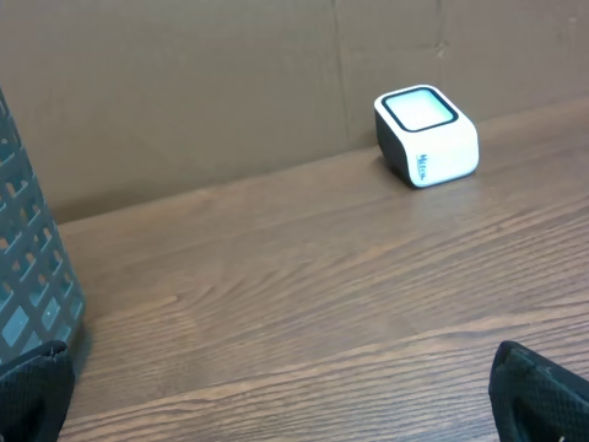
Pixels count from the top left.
**Question:** Guess how far the spot at pixel <279, 275> is from the lens. I need it in inches.
**Answer:** The camera is separated from the spot at pixel <279, 275> by 15.6 inches.

**Question:** Could you estimate how much farther the spot at pixel <128, 216> is from the camera than the spot at pixel <104, 257> (inches)?
**Answer:** Relative to the camera, the spot at pixel <128, 216> is deeper than the spot at pixel <104, 257> by 3.7 inches.

**Question:** Checking: how far is the spot at pixel <582, 355> from my camera right now (inches)?
**Answer:** The camera sees the spot at pixel <582, 355> at a depth of 10.5 inches.

**Question:** I'd like to know how much farther the spot at pixel <124, 86> is than the spot at pixel <232, 397> from where the camera is. I need it in inches.
**Answer:** How much farther the spot at pixel <124, 86> is than the spot at pixel <232, 397> from the camera: 10.6 inches.

**Question:** Tell me the distance between the camera and the spot at pixel <533, 183>. I need it in inches.
**Answer:** In camera coordinates, the spot at pixel <533, 183> has a depth of 17.9 inches.

**Question:** How far is the spot at pixel <232, 397> located from the spot at pixel <582, 355> (inches)?
**Answer:** The spot at pixel <232, 397> and the spot at pixel <582, 355> are 9.3 inches apart.

**Question:** how far is it the spot at pixel <124, 86> to the spot at pixel <533, 183>
I need it in inches.
**Answer:** As the crow flies, the spot at pixel <124, 86> to the spot at pixel <533, 183> is 21.2 inches.

